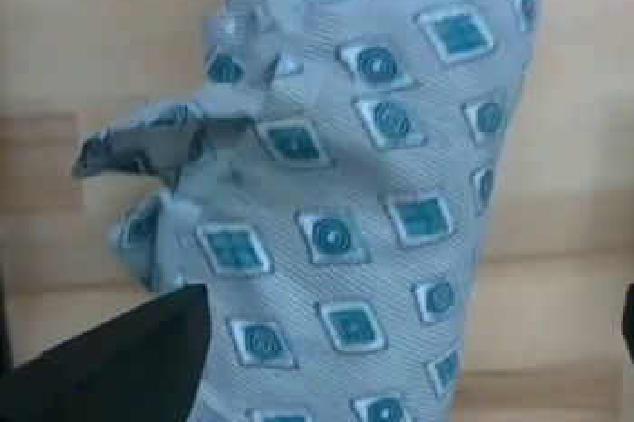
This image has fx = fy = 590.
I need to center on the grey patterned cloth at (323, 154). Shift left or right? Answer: Left.
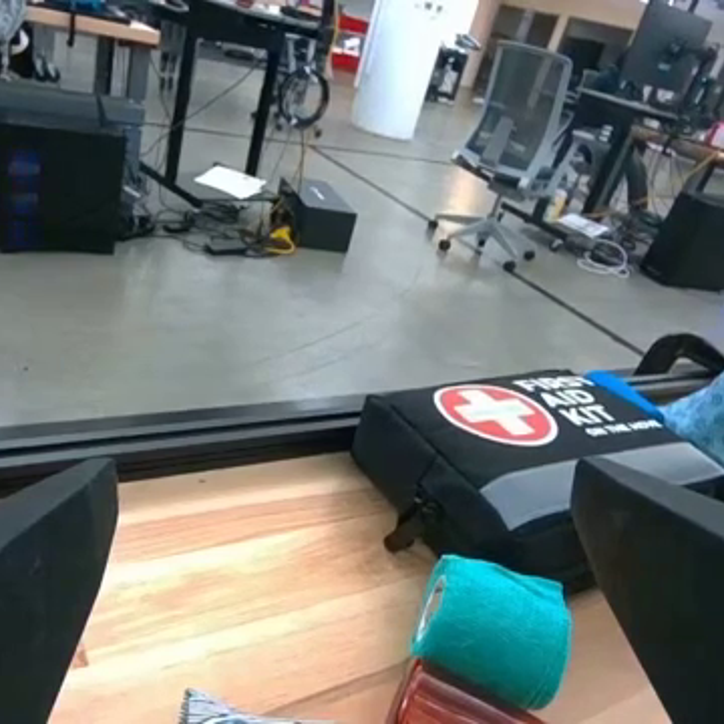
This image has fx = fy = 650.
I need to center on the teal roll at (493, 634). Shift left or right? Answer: Right.
